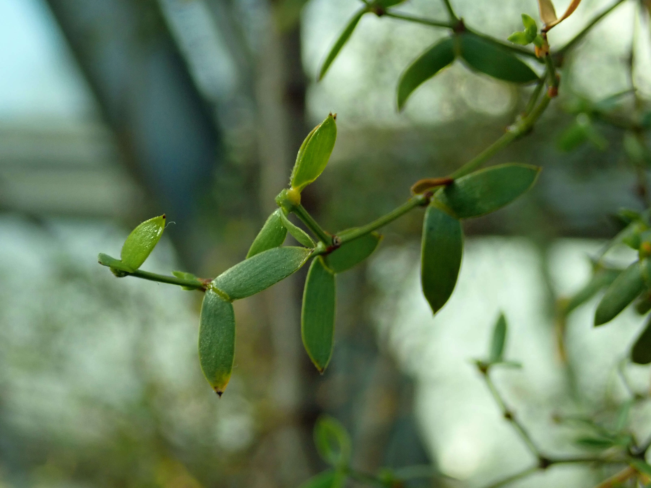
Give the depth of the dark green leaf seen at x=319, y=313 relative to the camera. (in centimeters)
11.6

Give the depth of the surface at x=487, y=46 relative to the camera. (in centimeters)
13.6

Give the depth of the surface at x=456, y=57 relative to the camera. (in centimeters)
13.9

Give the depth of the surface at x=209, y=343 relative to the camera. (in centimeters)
10.8

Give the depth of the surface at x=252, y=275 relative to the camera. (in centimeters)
10.8

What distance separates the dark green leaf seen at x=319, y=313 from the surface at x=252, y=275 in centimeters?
1.2

